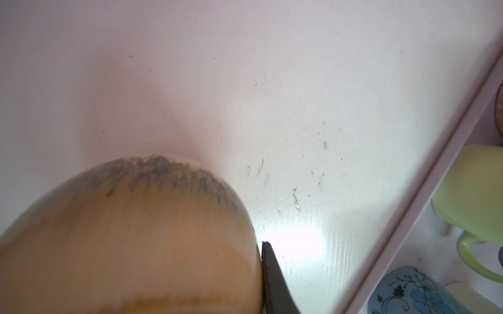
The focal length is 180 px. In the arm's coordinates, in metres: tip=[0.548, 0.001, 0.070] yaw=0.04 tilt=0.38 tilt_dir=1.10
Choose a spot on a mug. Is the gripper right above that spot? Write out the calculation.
Mug: at (406, 292)
Going straight down, the gripper lands at: (239, 211)
Gap right in the image ≈ 0.162 m
Gap up in the image ≈ -0.087 m
Image right, in the arm's axes = (cos(yaw), sin(yaw)) = (cos(0.04), sin(0.04)) = (0.999, 0.040)
Image up, in the arm's axes = (-sin(yaw), cos(yaw)) = (-0.040, 0.999)
Move = gap right * image right + gap up * image up = 0.162 * (0.999, 0.040) + (-0.087) * (-0.040, 0.999) = (0.165, -0.080) m
Goal = tip + move = (0.548, 0.001) + (0.165, -0.080) = (0.713, -0.079) m
Length of the move = sqrt(0.165^2 + (-0.080)^2) = 0.183 m
Lined up (within 0.02 m)? 0.183 >= 0.02, so no
